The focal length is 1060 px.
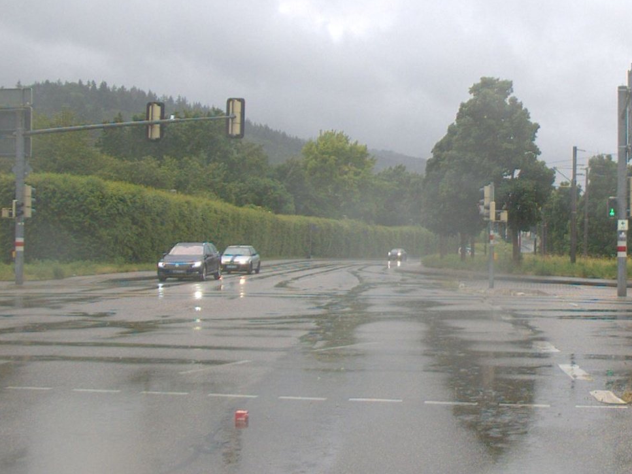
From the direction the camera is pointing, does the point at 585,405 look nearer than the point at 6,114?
Yes

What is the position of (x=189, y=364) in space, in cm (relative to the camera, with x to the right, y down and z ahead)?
(-148, 144, 1275)

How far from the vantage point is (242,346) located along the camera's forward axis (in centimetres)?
1513

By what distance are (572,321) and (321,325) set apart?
481 centimetres

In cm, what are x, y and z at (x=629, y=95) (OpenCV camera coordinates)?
(860, -372, 2829)

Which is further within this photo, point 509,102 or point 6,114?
point 509,102

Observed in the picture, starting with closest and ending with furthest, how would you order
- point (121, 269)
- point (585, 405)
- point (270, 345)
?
point (585, 405) → point (270, 345) → point (121, 269)

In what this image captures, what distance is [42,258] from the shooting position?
49786mm

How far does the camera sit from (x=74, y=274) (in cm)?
4288

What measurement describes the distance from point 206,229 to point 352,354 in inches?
2195

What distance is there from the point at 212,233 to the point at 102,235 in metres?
20.5

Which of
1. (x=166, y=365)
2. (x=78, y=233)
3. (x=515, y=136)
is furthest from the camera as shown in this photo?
(x=515, y=136)

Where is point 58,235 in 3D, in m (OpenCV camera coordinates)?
(-11.70, -0.06, 49.81)

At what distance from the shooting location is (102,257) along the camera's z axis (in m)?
51.8

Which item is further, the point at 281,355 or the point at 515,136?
the point at 515,136

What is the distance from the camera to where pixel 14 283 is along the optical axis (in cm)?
4014

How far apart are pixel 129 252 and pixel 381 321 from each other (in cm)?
3514

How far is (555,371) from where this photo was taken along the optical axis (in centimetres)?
1194

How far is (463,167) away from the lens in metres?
52.5

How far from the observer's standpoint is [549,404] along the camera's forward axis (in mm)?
9713

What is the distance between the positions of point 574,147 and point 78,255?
98.7ft

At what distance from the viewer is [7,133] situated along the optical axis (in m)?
39.9

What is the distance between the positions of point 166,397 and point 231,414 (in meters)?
1.03
